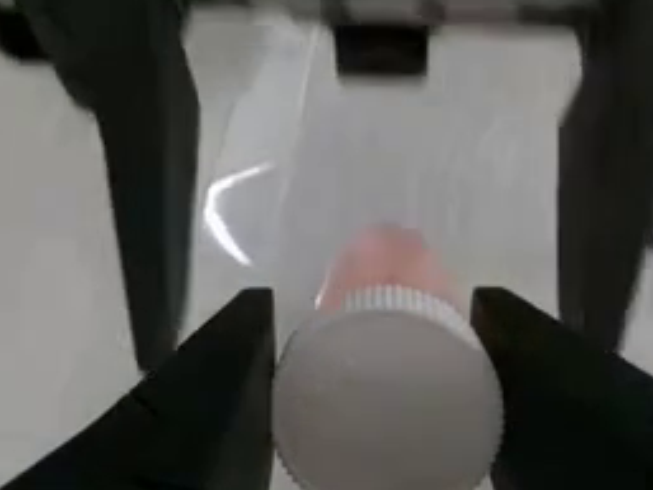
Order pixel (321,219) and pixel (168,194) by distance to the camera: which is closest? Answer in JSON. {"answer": "pixel (168,194)"}
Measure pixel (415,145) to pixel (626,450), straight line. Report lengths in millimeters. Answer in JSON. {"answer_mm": 416}
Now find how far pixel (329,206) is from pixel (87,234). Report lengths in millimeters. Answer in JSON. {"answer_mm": 124}
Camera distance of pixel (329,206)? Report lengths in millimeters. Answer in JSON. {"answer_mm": 441}
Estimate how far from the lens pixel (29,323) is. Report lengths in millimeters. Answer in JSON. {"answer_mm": 378}
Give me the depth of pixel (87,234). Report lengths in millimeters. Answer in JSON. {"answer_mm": 409}
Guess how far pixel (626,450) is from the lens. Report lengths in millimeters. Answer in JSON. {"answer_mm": 67}
